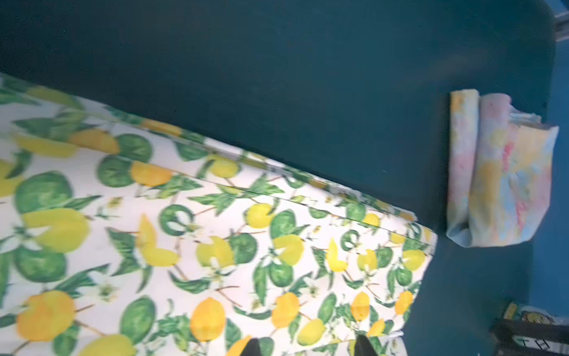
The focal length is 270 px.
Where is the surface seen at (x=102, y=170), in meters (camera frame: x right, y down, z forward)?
(-0.091, -0.004, 0.147)

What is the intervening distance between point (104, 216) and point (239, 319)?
102 mm

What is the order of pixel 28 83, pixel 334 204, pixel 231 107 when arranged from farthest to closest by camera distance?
pixel 334 204 > pixel 231 107 > pixel 28 83

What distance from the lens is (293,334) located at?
0.206 m

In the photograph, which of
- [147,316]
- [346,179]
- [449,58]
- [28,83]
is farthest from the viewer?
[449,58]

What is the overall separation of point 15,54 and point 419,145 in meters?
0.309

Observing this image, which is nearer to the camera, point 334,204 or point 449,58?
point 334,204

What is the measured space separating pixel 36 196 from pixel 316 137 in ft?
0.550

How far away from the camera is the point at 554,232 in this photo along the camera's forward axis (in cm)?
44.6

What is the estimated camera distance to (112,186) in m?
0.149

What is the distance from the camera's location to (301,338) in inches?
8.21

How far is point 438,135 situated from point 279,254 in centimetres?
22.9

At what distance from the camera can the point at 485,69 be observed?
1.107 feet

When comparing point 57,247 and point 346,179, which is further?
point 346,179

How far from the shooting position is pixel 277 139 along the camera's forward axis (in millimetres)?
205

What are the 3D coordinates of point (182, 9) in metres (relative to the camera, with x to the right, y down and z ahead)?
(-0.061, -0.095, 0.170)

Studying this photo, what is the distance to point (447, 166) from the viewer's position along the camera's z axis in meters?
0.310

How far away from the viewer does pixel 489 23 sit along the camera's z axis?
0.336m

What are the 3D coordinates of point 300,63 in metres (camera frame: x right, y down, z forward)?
(0.013, -0.082, 0.209)

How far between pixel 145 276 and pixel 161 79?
107mm

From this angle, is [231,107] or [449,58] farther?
[449,58]

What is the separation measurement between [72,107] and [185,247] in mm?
88

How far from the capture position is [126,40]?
0.521ft
